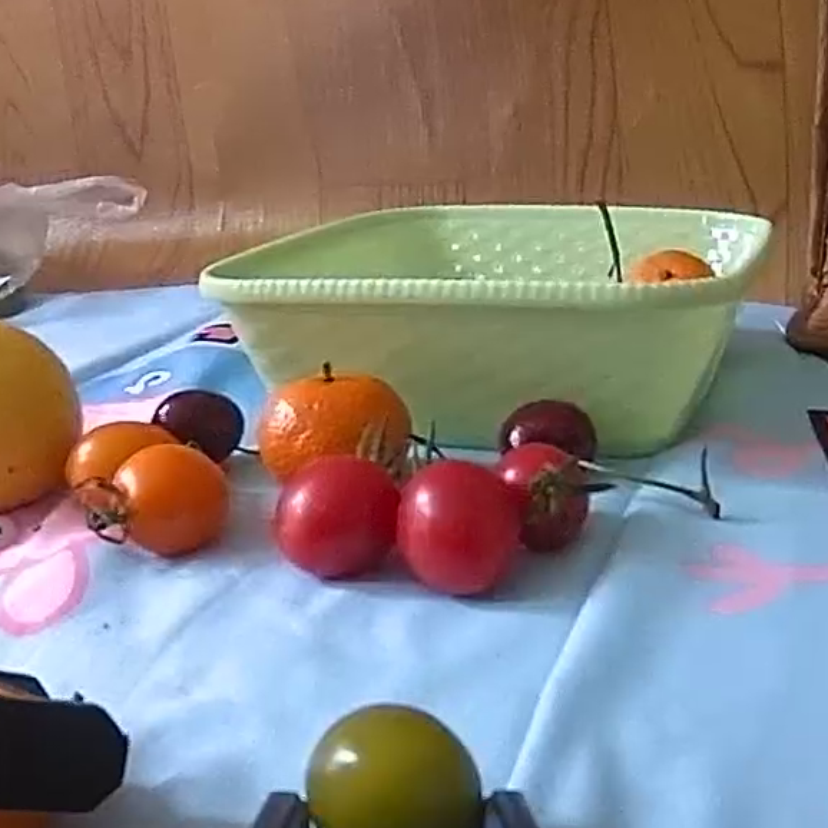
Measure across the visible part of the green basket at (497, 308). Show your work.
True span ≈ 15.1 cm
Edges: (231, 317), (728, 335)
Span in the image = √((728 - 231)² + (335 - 317)²) = 497 px
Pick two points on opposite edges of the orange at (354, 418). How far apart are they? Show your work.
True span ≈ 4.1 cm
Edges: (259, 427), (409, 413)
Span in the image = √((409 - 259)² + (427 - 413)²) = 151 px
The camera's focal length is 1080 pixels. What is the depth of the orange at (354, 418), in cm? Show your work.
Depth = focal length × true span / span in the image = 1080 × 4.1 / 151 = 29.3 cm
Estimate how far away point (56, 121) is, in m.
0.655
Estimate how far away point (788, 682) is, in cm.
20.0
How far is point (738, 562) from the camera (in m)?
0.244
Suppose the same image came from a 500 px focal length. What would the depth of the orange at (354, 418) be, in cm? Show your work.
Depth = focal length × true span / span in the image = 500 × 4.1 / 151 = 13.6 cm
